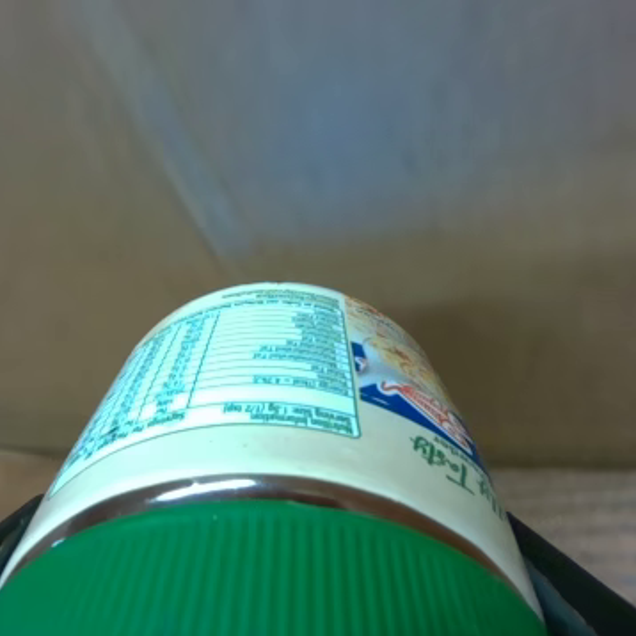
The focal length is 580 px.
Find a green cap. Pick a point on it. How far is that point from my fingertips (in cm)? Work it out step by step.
Where the fingertips would meet: pixel (271, 529), depth ≈ 9.5 cm
Green cap: pixel (215, 569), depth ≈ 5.4 cm
Forward = object depth - fingertip depth = 5.4 - 9.5 = -4.1 cm
Right of the fingertips ≈ -0.5 cm
Down from the fingertips ≈ -1.1 cm
Distance = sqrt(forward^2 + right^2 + down^2) = sqrt((-4.1)^2 + (-0.5)^2 + (-1.1)^2) = 4.3 cm
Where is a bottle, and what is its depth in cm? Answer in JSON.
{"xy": [270, 507], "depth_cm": 5.9}
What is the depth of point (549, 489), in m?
0.21
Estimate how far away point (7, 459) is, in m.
0.38
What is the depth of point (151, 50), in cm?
15.1
